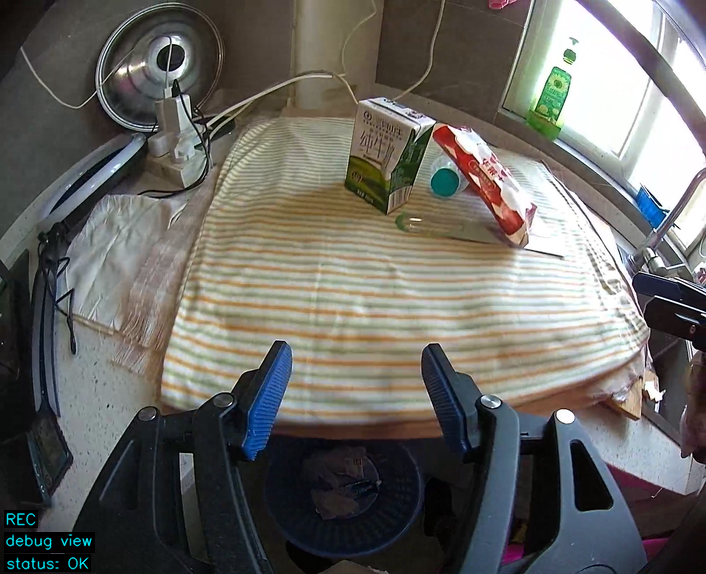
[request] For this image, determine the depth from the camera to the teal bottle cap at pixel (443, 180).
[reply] Around 273 millimetres.
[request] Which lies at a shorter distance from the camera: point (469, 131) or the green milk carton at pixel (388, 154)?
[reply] The green milk carton at pixel (388, 154).
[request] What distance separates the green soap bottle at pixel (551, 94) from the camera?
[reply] Around 352 millimetres.
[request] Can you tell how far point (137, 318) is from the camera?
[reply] Around 165 millimetres.
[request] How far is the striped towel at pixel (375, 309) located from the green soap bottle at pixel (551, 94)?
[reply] Around 591 millimetres.
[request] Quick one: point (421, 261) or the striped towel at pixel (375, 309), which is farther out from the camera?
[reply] Point (421, 261).
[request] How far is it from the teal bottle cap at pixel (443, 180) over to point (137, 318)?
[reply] Around 324 millimetres.
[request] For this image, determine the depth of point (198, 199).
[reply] Around 260 millimetres.
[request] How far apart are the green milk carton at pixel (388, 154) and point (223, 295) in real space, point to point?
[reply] Around 180 millimetres.
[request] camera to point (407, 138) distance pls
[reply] Around 198 millimetres.
